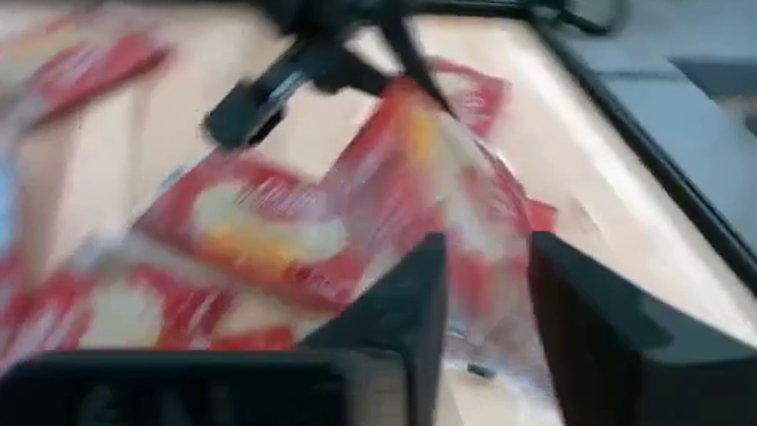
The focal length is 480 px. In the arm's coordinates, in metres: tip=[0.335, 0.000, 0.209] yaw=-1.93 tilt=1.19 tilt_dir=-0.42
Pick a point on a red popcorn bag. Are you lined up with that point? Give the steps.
Red popcorn bag: at (239, 215)
Where the gripper would land if lowered vertically: below the picture
Gap right in the picture ≈ -0.128 m
Gap up in the picture ≈ 0.167 m
Picture right, in the arm's axes = (cos(yaw), sin(yaw)) = (cos(-1.93), sin(-1.93)) = (-0.352, -0.936)
Picture up, in the arm's axes = (-sin(yaw), cos(yaw)) = (0.936, -0.352)
Move = gap right * picture right + gap up * picture up = -0.128 * (-0.352, -0.936) + 0.167 * (0.936, -0.352) = (0.201, 0.061) m
Goal = tip + move = (0.335, 0.000) + (0.201, 0.061) = (0.536, 0.061) m
Length of the move = sqrt(0.201^2 + 0.061^2) = 0.210 m
Lined up (within 0.02 m)? 0.210 >= 0.02, so no
